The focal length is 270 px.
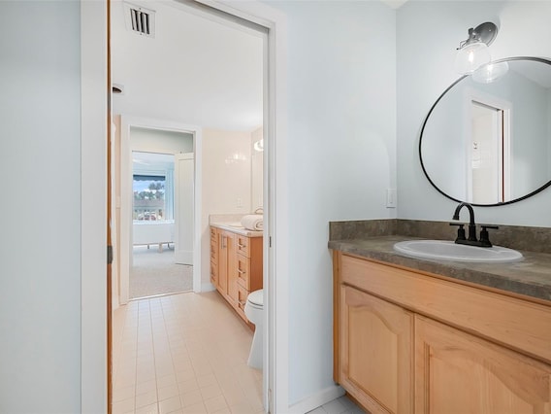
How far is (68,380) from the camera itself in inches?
38.3

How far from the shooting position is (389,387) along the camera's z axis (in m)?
1.18

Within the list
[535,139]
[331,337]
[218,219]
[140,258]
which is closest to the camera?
[535,139]

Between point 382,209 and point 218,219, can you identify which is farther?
point 218,219

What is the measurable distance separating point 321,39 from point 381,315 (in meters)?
1.48

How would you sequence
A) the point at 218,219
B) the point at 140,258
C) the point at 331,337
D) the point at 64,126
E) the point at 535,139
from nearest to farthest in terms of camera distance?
the point at 64,126 → the point at 535,139 → the point at 331,337 → the point at 218,219 → the point at 140,258

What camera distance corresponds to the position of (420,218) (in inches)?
66.0

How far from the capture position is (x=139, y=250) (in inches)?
273

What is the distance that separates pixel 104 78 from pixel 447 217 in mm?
1763

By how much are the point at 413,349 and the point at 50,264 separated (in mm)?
1378

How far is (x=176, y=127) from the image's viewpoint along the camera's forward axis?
3575mm

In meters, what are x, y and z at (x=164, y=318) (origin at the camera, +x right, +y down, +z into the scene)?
(-1.09, 1.10, 2.75)

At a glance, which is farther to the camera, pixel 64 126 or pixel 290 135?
pixel 290 135

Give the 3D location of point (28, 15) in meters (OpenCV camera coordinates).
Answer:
(-0.81, -0.63, 0.93)

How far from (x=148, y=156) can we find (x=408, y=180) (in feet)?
20.8

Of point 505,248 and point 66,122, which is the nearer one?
point 66,122

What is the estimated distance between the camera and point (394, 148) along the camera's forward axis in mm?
1822

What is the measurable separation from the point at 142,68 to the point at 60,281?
187 centimetres

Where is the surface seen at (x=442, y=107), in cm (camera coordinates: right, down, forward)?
(99, -59, 156)

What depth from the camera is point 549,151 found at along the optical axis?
3.79ft

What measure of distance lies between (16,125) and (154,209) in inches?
281

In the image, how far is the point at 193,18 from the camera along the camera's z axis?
163 cm

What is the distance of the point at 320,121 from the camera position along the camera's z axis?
1.52 m
